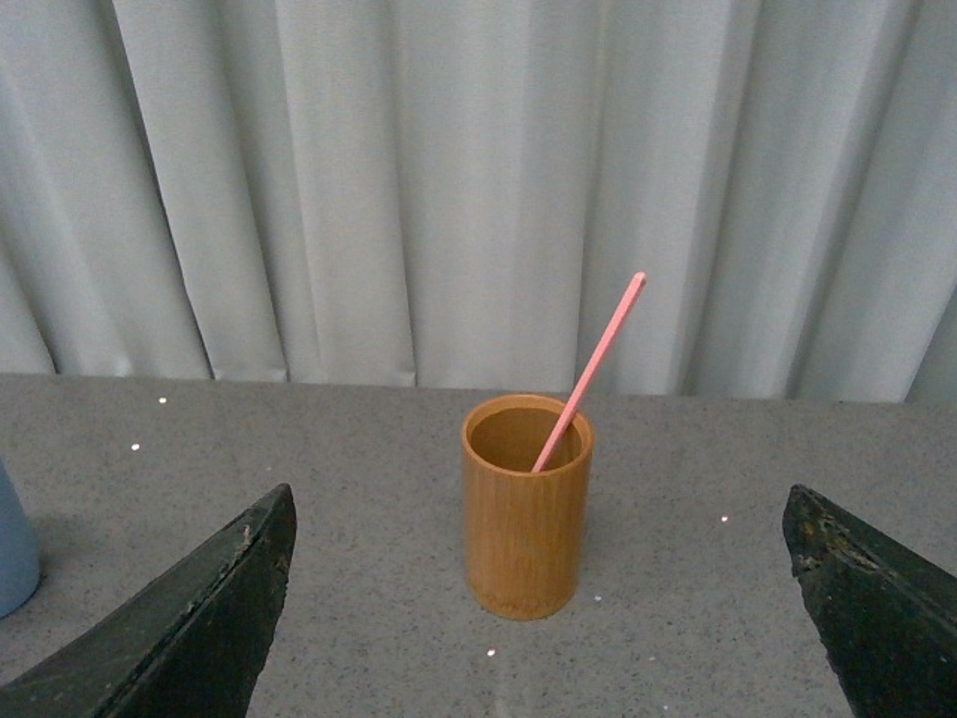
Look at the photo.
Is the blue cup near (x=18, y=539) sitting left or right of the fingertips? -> left
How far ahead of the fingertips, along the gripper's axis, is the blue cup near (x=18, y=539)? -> 20.8 centimeters
